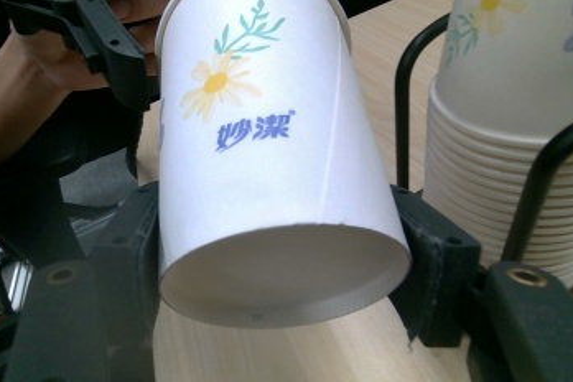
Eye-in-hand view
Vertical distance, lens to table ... 0.207 m
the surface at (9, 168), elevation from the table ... 0.030 m
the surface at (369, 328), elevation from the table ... 0.000 m
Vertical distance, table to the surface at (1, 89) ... 0.120 m
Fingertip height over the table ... 0.126 m
